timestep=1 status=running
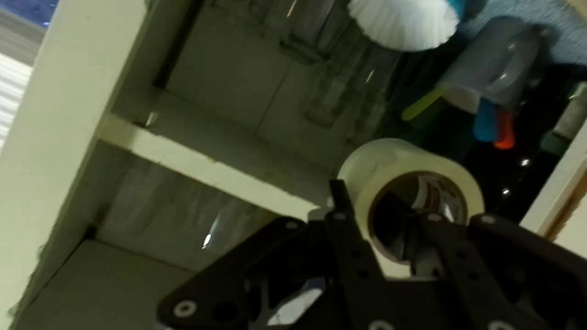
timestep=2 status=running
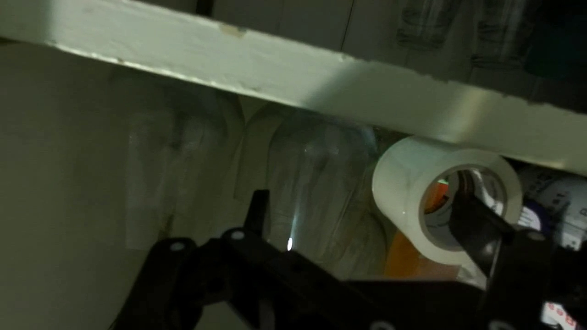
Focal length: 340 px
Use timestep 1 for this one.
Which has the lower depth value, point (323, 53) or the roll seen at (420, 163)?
roll seen at (420, 163)
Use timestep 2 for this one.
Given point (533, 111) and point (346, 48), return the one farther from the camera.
point (346, 48)
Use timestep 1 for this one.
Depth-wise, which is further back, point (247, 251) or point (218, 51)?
point (218, 51)
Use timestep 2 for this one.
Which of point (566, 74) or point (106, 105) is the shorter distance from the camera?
point (106, 105)
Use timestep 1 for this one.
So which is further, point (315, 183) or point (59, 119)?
point (315, 183)
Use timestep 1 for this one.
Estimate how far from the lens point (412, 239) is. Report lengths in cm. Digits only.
10.8
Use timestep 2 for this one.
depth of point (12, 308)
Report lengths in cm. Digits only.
16.2
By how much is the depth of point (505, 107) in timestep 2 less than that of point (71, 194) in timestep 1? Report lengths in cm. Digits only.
12.5
